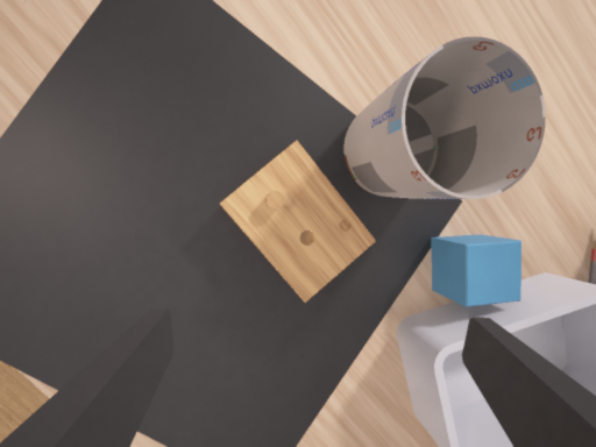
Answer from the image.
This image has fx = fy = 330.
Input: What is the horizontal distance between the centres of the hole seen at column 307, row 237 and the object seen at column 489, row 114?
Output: About 3.8 in
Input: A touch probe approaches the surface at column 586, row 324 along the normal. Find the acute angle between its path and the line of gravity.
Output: About 90 degrees
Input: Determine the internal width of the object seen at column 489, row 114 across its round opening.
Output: About 2.9 in
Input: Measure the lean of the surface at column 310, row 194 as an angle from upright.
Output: About 90 degrees
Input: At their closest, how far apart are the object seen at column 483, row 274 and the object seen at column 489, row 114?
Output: About 1.6 in
